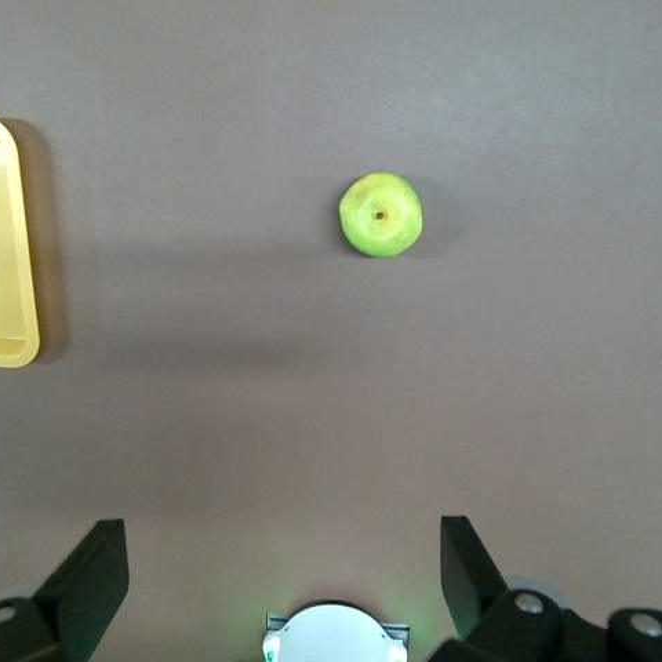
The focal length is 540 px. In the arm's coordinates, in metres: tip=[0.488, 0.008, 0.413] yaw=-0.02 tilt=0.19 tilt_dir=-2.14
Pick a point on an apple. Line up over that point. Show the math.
Apple: at (381, 214)
Going straight down, the gripper lands at: (344, 281)
Offset right in the picture ≈ 0.036 m
Offset up in the picture ≈ 0.073 m
Picture right, in the arm's axes = (cos(yaw), sin(yaw)) = (cos(-0.02), sin(-0.02)) = (1.000, -0.020)
Picture up, in the arm's axes = (-sin(yaw), cos(yaw)) = (0.020, 1.000)
Move = offset right × picture right + offset up × picture up = 0.036 × (1.000, -0.020) + 0.073 × (0.020, 1.000) = (0.037, 0.072) m
New position = tip + move = (0.488, 0.008) + (0.037, 0.072) = (0.525, 0.080) m
Length of the move = √(0.037² + 0.072²) = 0.081 m
Already lined up (within 0.02 m)? 0.081 ≥ 0.02, so no
